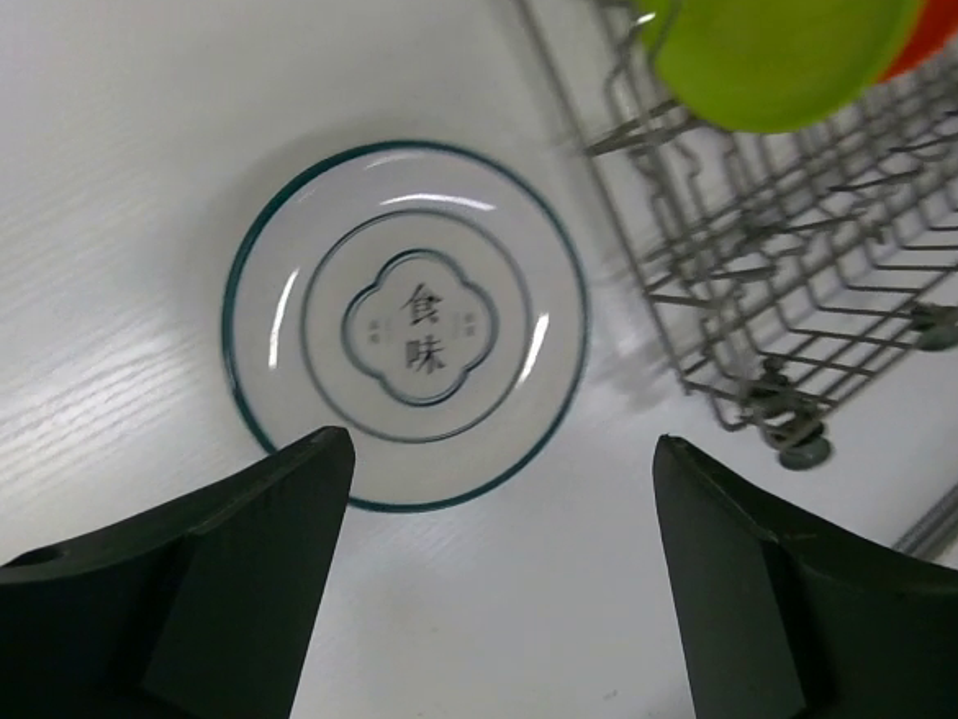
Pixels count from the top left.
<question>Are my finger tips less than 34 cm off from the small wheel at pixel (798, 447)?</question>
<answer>Yes</answer>
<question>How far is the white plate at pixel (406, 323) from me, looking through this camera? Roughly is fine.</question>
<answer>Looks like 32 cm.</answer>
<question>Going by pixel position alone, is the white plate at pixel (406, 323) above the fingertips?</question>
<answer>Yes.</answer>
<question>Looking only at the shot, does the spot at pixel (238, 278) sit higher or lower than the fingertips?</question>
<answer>The spot at pixel (238, 278) is higher in the shot.</answer>
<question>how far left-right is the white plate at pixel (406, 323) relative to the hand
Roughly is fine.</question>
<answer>Best guess: 5 cm to the left.</answer>
